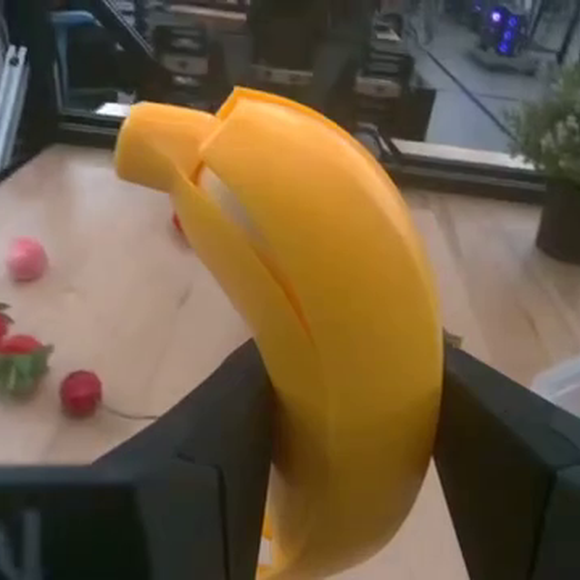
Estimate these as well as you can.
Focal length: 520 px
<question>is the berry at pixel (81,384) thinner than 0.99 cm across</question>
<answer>No</answer>
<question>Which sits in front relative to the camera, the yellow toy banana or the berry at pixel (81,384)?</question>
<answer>The yellow toy banana</answer>
